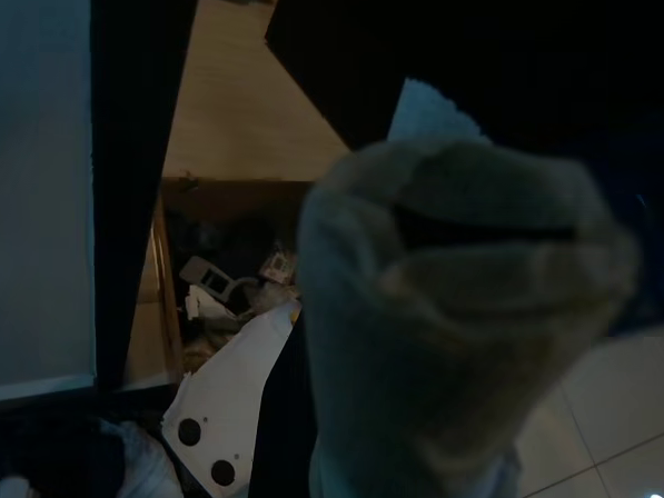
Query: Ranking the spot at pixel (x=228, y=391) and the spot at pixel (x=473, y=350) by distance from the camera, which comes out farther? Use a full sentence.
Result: Out of the spot at pixel (x=228, y=391) and the spot at pixel (x=473, y=350), the one further from the camera is the spot at pixel (x=228, y=391).
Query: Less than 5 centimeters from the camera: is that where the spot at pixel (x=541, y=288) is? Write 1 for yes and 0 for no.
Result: 0
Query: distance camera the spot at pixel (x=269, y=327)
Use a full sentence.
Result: Measured from the camera, the spot at pixel (x=269, y=327) is 65.9 centimeters away.
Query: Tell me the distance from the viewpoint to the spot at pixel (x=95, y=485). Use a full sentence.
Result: The estimated depth of the spot at pixel (x=95, y=485) from the camera is 55.0 centimeters.
